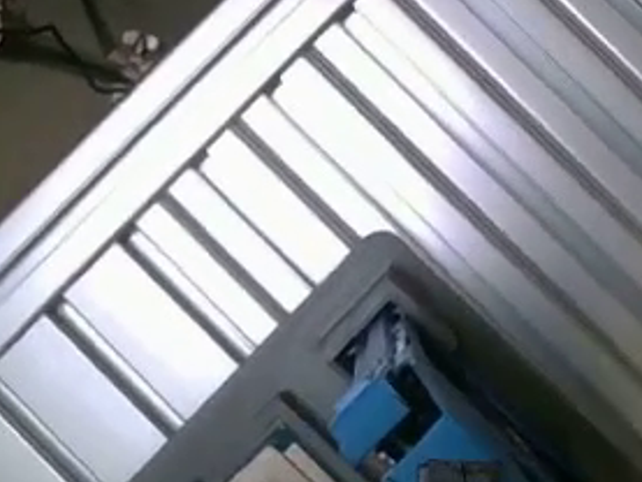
> How far does the surface at (142, 313) lie from the point of view of this shot, in cm? Answer in JSON.
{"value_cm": 36.2}
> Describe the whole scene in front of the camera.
A shiny, silver-coloured surface with long parallel grooves runs diagonally across the view. A grey tray-like part with bright blue pieces in it sits at the bottom, and a dark area with some wire-like clutter shows in the top left corner.
> Tell me how far into the scene the surface at (181, 297) sits, measured from the camera. (in cm) Answer in JSON.
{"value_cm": 36.1}
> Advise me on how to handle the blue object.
Grip it gently and lift slowly
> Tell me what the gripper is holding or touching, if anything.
Nothing that can be seen
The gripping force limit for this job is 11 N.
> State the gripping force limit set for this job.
The gripping force limit is 11 N.
> camera to the spot at (397, 411) longer than camera to the surface at (165, 286)? Answer in JSON.
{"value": false}
